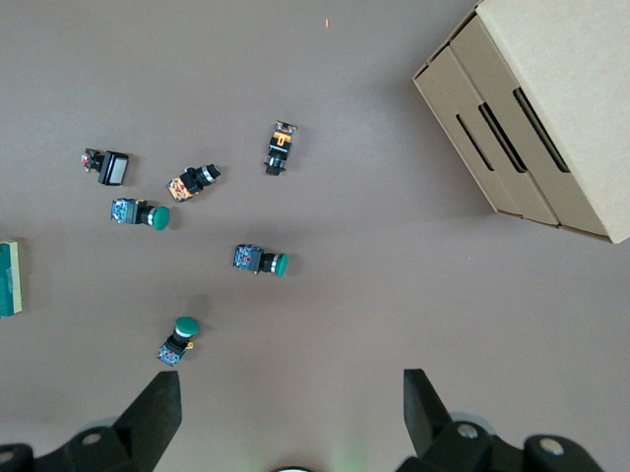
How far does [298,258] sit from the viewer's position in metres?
0.610

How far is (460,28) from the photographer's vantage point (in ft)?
1.147

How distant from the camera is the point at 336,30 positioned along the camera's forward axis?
1.798ft

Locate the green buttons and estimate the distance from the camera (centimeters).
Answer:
[187, 325], 61.1 centimeters

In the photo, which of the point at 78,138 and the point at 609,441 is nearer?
the point at 78,138

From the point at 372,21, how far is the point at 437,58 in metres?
0.163

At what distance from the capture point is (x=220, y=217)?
60.2 cm

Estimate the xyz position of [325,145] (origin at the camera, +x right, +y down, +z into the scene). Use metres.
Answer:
(0.012, -0.140, 0.577)

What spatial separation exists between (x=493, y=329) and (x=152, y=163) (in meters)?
0.609

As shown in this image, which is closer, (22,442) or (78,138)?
(78,138)

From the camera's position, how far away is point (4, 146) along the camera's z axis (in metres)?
0.593

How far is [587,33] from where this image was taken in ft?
1.013

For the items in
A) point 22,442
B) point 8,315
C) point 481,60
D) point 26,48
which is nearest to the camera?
point 481,60

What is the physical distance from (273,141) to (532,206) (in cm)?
34.9

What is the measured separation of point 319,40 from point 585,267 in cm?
54.0

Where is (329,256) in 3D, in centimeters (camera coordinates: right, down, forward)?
(1.9, 3.0, 60.8)

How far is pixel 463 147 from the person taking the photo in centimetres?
54.4

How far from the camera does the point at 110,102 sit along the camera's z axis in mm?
576
